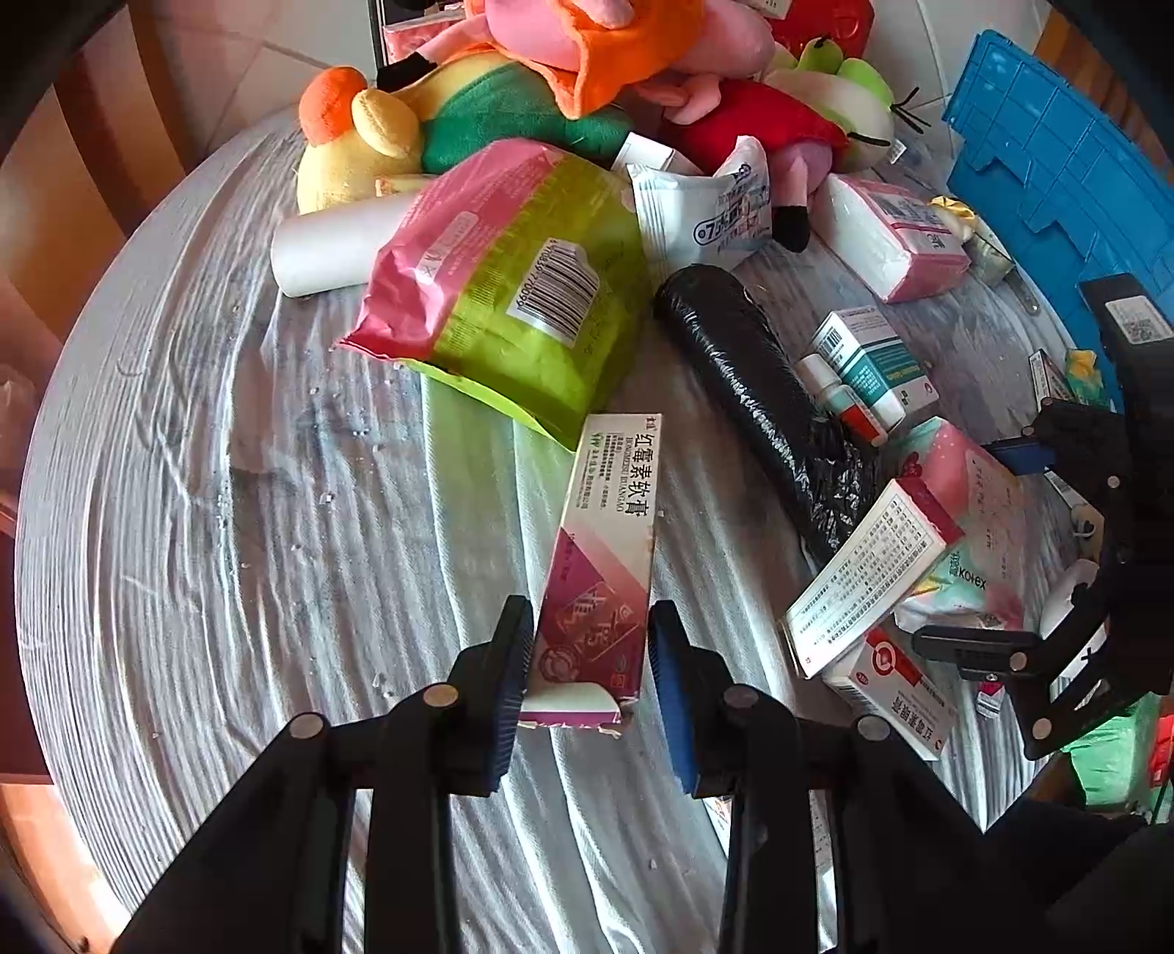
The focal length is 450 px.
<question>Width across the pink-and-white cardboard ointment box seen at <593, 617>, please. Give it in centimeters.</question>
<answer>2.8 centimetres</answer>
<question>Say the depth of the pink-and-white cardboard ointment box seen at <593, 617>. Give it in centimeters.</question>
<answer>11.5 centimetres</answer>
